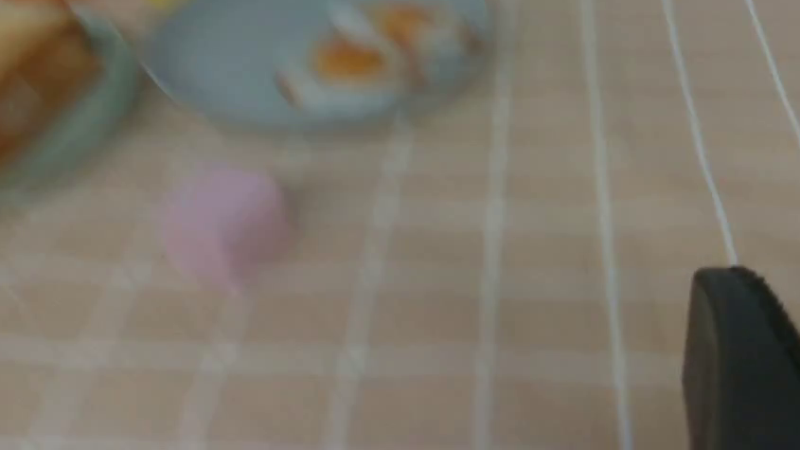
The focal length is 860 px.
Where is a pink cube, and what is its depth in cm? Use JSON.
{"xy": [226, 228], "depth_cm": 35.3}
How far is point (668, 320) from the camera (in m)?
0.346
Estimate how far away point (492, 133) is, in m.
0.458
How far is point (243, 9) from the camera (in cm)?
53.8
